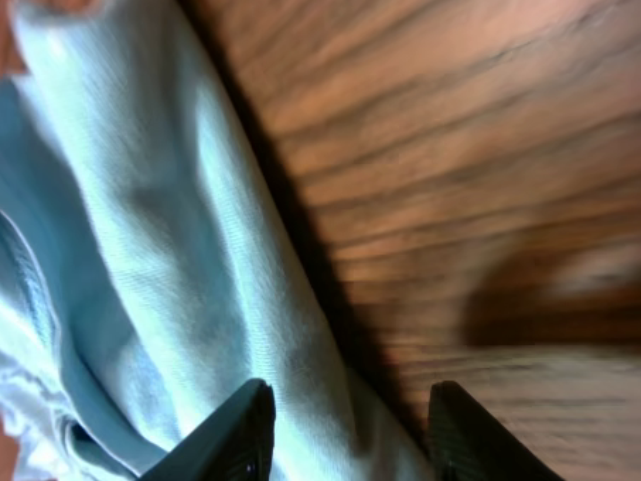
Query: Tell me the distance from the camera to the spot at pixel (528, 286). Tell me briefly.
Result: Maybe 8.5 cm.
Query: Estimate the distance from the camera to the spot at pixel (218, 170). Tell me briefly.
Result: Approximately 10.7 cm.
Query: Camera-to-spot at pixel (228, 214) range? Tell me briefly.
Result: 11.0 cm or so.
Query: distance the spot at pixel (154, 44) and the spot at pixel (218, 170)
Answer in a sentence.
Result: They're about 2.9 cm apart.
Query: Measure the straight-line distance from the spot at pixel (70, 261) to the spot at pixel (528, 286). Tell me briefly.
Result: roughly 13.6 cm
Query: I want to know how far the spot at pixel (218, 180) is from the camera. Answer in a sentence.
Result: I'd say 10.8 cm.
Query: Tell me how far into the scene the spot at pixel (154, 44) sits, measured from the camera. Tell me briefly.
Result: 9.9 cm, roughly.
